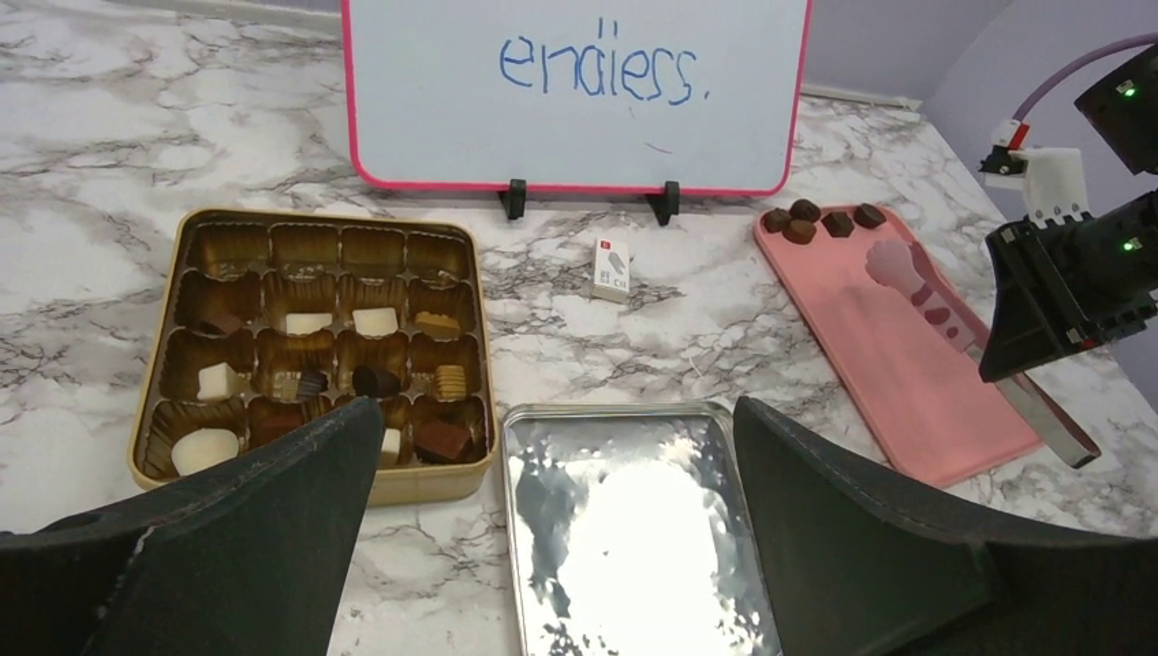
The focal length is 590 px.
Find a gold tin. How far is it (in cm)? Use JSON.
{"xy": [266, 265], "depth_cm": 35.8}
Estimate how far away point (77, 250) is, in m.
0.38
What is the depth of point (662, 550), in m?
0.40
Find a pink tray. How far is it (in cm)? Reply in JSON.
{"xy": [947, 427], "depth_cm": 53.9}
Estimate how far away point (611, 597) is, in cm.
36.8
